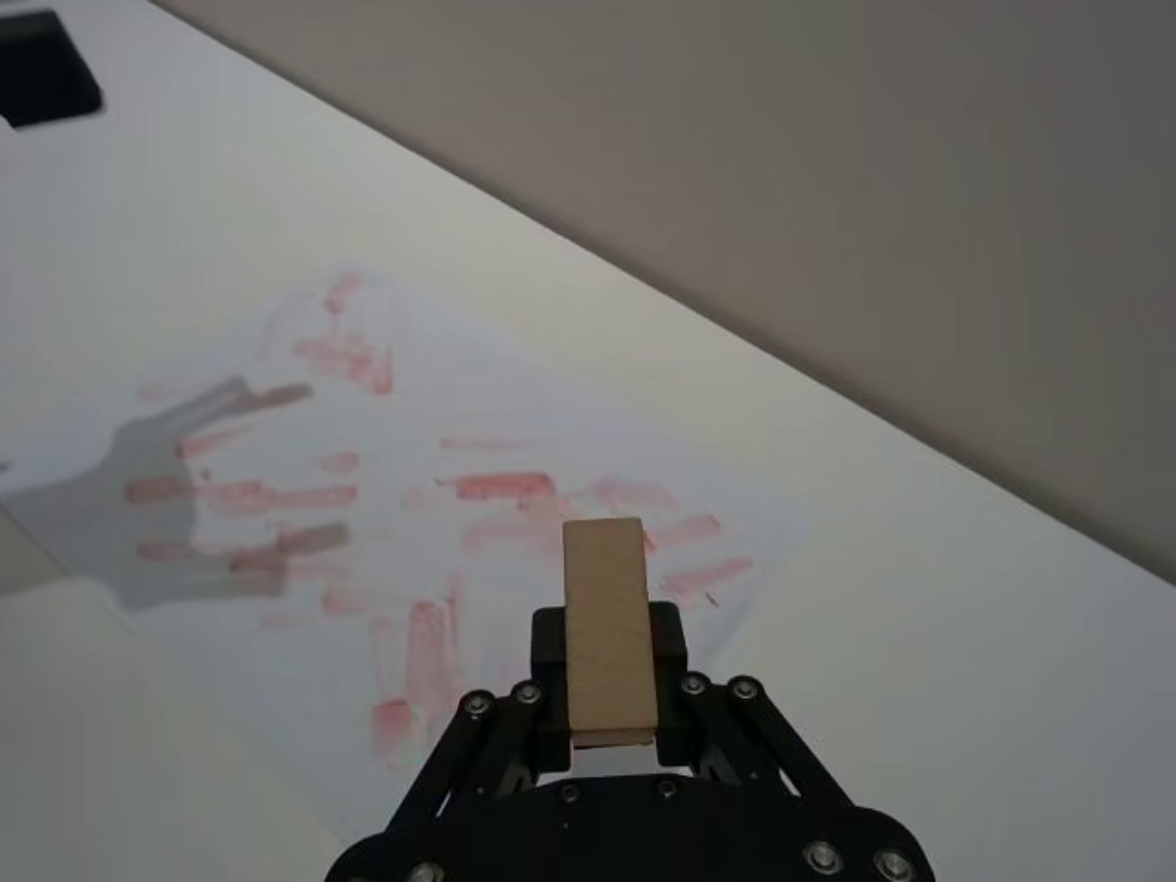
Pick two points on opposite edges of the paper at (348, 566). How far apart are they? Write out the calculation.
True size: about 18.7 cm
Endpoints: (220, 698), (541, 370)
Size in pixels = sqrt((541 - 220)^2 + (698 - 370)^2) = 459 px
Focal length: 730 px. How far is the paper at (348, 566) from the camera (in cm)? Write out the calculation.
Distance from the camera = focal length * true size / size in pixels = 730 * 18.7 / 459 = 29.7 cm
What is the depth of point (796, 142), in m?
0.318
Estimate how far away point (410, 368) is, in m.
0.340
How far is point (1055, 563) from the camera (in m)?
0.303
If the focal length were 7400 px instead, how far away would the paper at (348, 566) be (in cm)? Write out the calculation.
Distance from the camera = focal length * true size / size in pixels = 7400 * 18.7 / 459 = 301.5 cm
